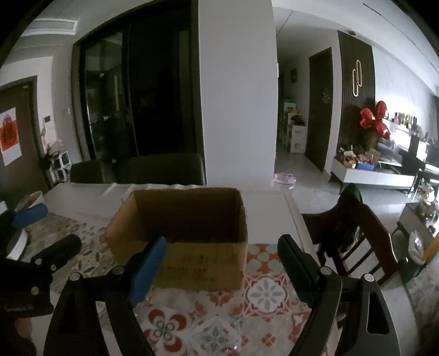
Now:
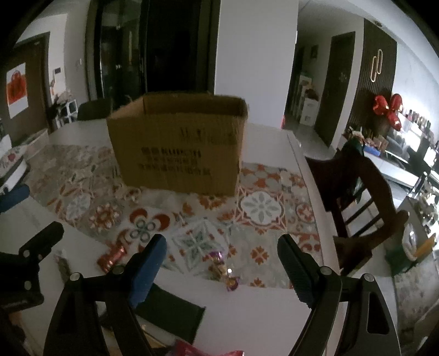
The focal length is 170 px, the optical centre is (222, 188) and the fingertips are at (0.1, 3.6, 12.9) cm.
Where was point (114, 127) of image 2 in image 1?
[115, 247]
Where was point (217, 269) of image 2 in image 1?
out of view
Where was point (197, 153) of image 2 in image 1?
[202, 269]
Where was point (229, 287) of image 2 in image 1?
out of view
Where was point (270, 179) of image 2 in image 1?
[272, 260]
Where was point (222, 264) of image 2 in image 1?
[238, 353]
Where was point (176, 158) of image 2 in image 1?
[182, 273]
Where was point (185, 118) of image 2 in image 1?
[187, 248]
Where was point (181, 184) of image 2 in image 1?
[190, 285]
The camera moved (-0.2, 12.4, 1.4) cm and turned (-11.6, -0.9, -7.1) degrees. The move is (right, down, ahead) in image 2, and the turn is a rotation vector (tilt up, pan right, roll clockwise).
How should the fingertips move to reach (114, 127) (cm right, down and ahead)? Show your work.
Match in image 1: (115, 247)
Lens distortion: too large to triangulate
Depth by eye ≈ 22.2 cm
Right of the camera ≈ -17.6 cm
Down from the camera ≈ -10.0 cm
From the fingertips = (right, down, depth) - fingertips = (-17.6, -10.0, 22.2) - (0.1, 3.6, 12.9) = (-17.7, -13.6, 9.3) cm
Would closing now pinch that exact spot? no
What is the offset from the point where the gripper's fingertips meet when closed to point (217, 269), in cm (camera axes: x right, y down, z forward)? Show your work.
Match in image 1: out of view, so can't triangulate
Depth by eye ≈ 20.1 cm
Right of the camera ≈ -0.6 cm
Down from the camera ≈ 10.4 cm
From the fingertips = (right, down, depth) - fingertips = (-0.6, 10.4, 20.1) - (0.1, 3.6, 12.9) = (-0.7, 6.8, 7.2) cm
Would closing now pinch that exact spot? no
